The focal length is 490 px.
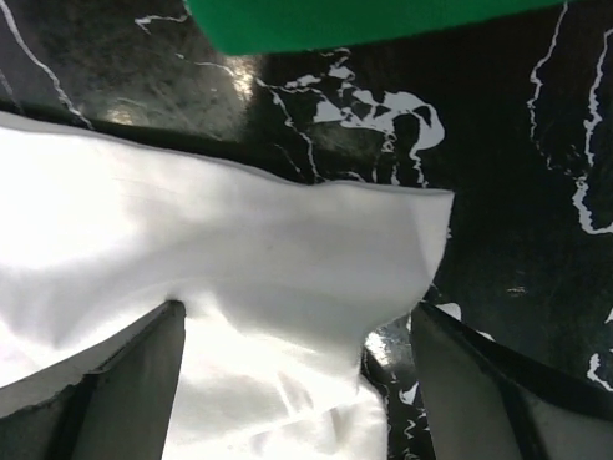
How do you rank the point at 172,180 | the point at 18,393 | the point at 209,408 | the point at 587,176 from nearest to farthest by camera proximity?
the point at 18,393 < the point at 587,176 < the point at 172,180 < the point at 209,408

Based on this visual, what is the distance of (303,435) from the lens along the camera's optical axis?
17.4cm

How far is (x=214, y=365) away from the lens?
16.3 centimetres

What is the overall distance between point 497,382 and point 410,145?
0.061m

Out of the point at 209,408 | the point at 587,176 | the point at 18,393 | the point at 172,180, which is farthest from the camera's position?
the point at 209,408

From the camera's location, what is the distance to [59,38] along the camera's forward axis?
124mm

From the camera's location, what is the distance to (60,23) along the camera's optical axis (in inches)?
4.78

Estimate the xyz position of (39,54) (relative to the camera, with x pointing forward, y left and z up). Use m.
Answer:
(0.128, 0.070, 0.046)

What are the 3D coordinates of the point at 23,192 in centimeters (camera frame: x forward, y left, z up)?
(15.2, 8.9, 1.2)

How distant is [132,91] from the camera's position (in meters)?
0.129

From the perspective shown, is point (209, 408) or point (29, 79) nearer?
point (29, 79)

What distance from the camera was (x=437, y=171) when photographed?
0.125 metres

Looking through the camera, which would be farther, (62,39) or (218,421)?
(218,421)

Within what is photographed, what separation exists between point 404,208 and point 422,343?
3.9 centimetres

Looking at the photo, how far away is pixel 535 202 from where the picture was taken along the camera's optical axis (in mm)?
124

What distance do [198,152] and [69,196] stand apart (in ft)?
0.151

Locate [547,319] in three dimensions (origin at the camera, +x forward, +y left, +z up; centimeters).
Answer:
(14.6, -7.3, -2.7)

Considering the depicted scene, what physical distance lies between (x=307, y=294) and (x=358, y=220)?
3.0 centimetres

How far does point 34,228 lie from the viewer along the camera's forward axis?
0.158 meters

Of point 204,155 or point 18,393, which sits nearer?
point 18,393

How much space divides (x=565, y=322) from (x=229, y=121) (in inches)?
4.48

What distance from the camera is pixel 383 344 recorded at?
16.8 centimetres
